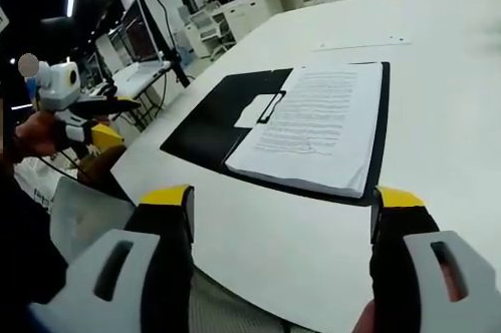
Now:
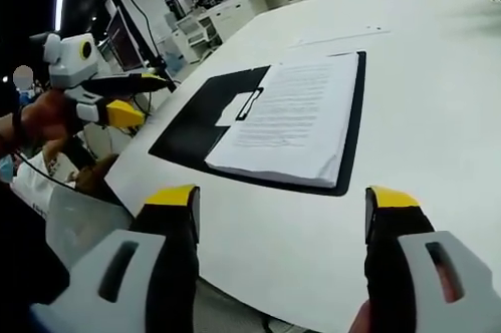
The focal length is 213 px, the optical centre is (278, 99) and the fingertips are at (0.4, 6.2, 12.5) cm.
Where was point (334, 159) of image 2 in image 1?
[363, 170]
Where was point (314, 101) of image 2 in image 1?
[340, 110]
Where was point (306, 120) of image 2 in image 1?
[332, 129]
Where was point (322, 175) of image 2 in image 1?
[351, 185]
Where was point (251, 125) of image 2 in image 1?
[274, 130]
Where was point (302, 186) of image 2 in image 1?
[330, 195]
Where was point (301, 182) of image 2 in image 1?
[329, 191]
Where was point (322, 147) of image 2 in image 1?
[350, 157]
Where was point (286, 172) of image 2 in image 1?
[313, 180]
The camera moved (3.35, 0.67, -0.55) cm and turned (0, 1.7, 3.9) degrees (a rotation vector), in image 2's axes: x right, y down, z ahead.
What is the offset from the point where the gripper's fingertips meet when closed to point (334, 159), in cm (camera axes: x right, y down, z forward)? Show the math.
In image 1: (363, 170)
Lens distortion: too large to triangulate
Depth by eye ≈ 24.4 cm
Right of the camera ≈ 6.9 cm
Down from the camera ≈ 7.4 cm
Offset = (right, down, depth) − fingertips = (6.9, 7.4, 24.4) − (0.4, 6.2, 12.5) = (6.5, 1.2, 11.9) cm
Would the fingertips close on that exact spot? no
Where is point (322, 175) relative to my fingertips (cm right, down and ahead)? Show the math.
In image 1: (351, 185)
Lens distortion: too large to triangulate
Depth by eye ≈ 23.3 cm
Right of the camera ≈ 5.2 cm
Down from the camera ≈ 8.9 cm
Offset = (right, down, depth) − fingertips = (5.2, 8.9, 23.3) − (0.4, 6.2, 12.5) = (4.8, 2.7, 10.8) cm
Would the fingertips close on that exact spot? no
